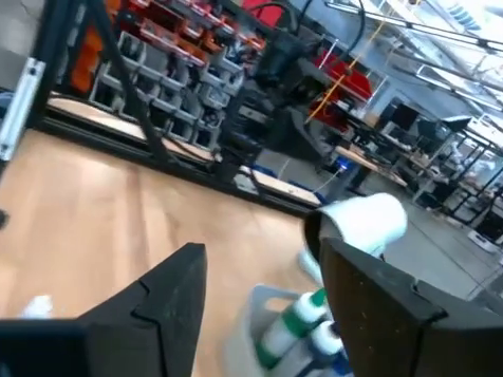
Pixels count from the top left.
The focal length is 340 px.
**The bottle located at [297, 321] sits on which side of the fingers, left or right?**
right

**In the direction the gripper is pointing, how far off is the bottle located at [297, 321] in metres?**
0.180

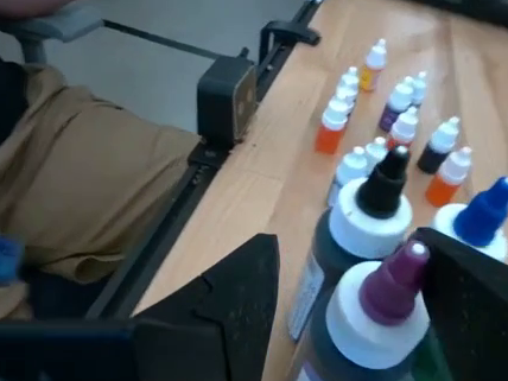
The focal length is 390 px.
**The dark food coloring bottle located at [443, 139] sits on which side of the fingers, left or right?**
right

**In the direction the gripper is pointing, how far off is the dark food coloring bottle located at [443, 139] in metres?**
0.178

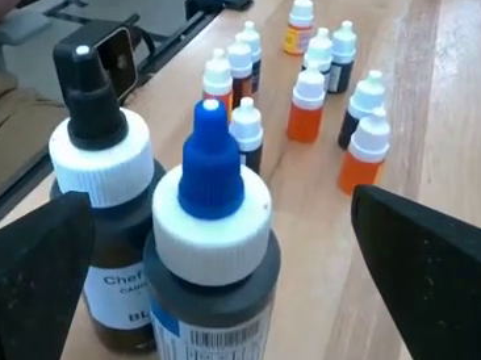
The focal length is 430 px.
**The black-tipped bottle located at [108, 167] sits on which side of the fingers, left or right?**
left

